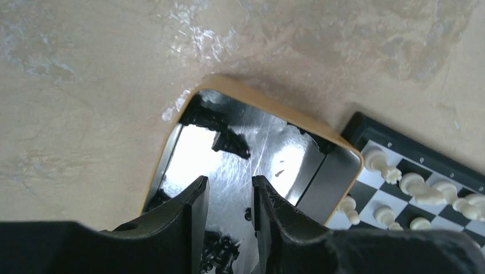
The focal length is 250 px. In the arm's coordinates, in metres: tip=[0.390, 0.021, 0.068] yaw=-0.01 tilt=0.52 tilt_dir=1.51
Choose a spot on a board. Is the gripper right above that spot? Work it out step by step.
Board: pixel (374, 194)
Spot straight below the gripper: (234, 155)
Error right in the picture ~ 0.114 m
Error up in the picture ~ -0.035 m
Picture right, in the arm's axes = (cos(yaw), sin(yaw)) = (cos(-0.01), sin(-0.01)) = (1.000, -0.010)
Picture up, in the arm's axes = (-sin(yaw), cos(yaw)) = (0.010, 1.000)
Move = error right * picture right + error up * picture up = 0.114 * (1.000, -0.010) + (-0.035) * (0.010, 1.000) = (0.114, -0.036) m
New position = tip + move = (0.390, 0.021) + (0.114, -0.036) = (0.504, -0.015) m
Distance to move = sqrt(0.114**2 + (-0.036)**2) = 0.120 m
Lined up (within 0.02 m)? 0.120 >= 0.02, so no
